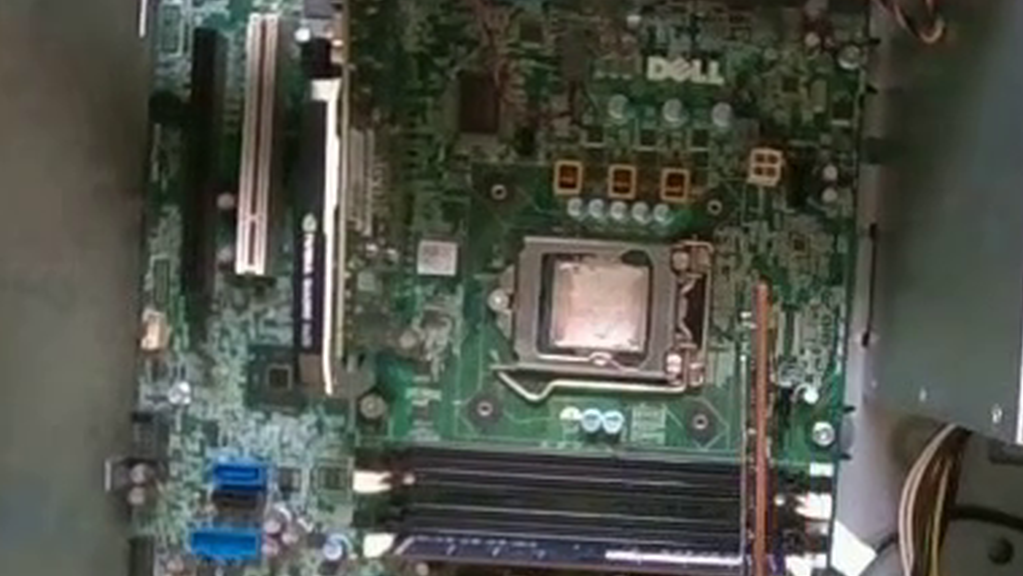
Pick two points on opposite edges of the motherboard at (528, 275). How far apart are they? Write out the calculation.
Actual span ~ 24.4 cm
Opposite edges: (146, 243), (849, 302)
Apparent span = sqrt((849 - 146)**2 + (302 - 243)**2) = 705 px
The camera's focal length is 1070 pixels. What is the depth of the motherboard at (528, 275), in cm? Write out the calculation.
Distance from the camera = focal length * actual span / apparent span = 1070 * 24.4 / 705 = 37.0 cm
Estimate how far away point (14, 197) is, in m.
0.29
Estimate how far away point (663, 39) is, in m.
0.37
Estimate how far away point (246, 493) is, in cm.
36.2
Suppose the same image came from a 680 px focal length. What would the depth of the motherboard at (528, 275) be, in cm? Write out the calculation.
Distance from the camera = focal length * actual span / apparent span = 680 * 24.4 / 705 = 23.5 cm
